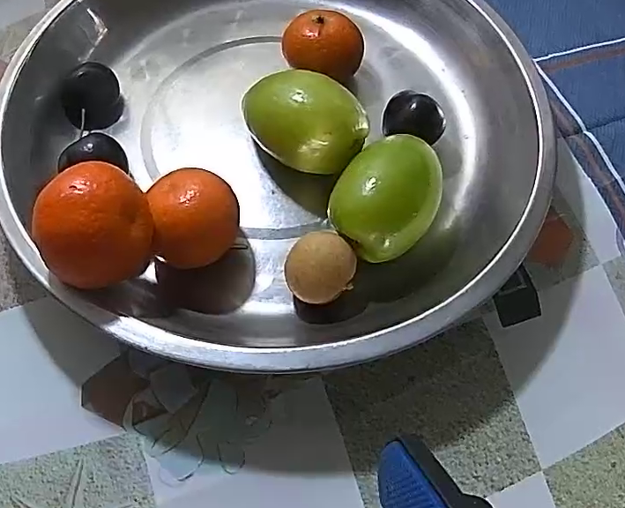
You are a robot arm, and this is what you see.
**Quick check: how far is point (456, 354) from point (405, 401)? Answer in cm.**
Straight line: 2.6 centimetres.

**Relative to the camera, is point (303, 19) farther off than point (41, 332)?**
yep

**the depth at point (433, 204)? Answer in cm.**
19.0 centimetres.

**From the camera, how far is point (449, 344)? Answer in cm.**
19.3 centimetres, roughly.

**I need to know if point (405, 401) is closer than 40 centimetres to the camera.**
yep

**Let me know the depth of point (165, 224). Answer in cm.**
Around 17.7 centimetres.

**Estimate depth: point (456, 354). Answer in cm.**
Depth: 19.2 centimetres.

